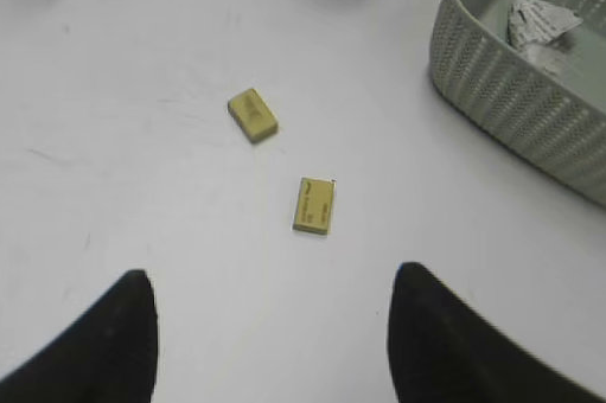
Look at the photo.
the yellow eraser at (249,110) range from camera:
374 mm
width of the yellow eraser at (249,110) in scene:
21 mm
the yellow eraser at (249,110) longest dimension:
33 mm
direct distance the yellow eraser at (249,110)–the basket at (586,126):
194 mm
